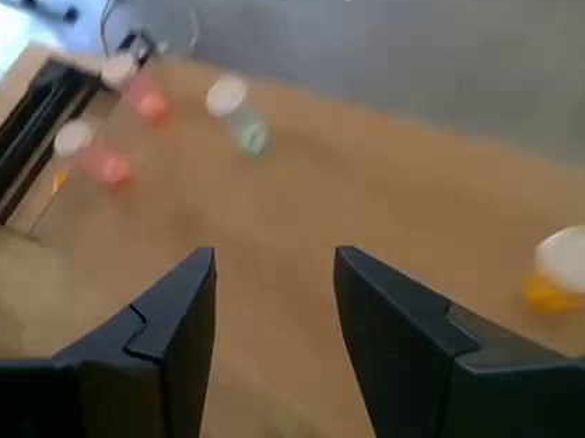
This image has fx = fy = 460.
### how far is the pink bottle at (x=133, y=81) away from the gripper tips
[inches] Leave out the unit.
10.8

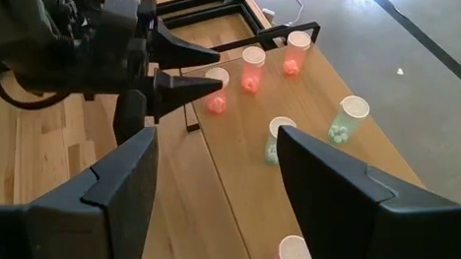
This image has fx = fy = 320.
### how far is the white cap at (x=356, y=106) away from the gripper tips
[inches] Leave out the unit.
10.2

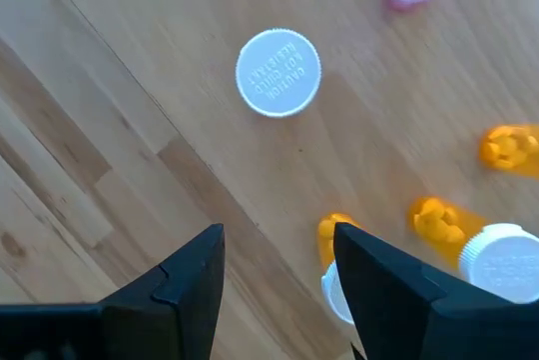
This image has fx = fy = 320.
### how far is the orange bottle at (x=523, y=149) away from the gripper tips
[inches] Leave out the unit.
4.8

